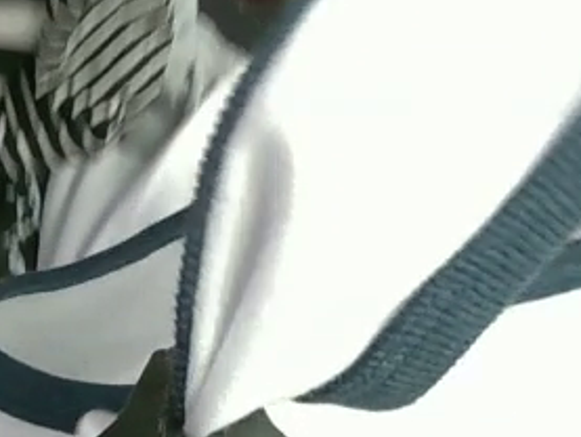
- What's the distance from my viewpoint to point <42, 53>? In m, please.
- Approximately 0.342 metres.
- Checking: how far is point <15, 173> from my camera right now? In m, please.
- It's about 0.362 metres away.
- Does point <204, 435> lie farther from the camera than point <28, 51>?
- No
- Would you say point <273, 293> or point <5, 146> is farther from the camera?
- point <5, 146>
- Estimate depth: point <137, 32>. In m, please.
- Approximately 0.375 metres.
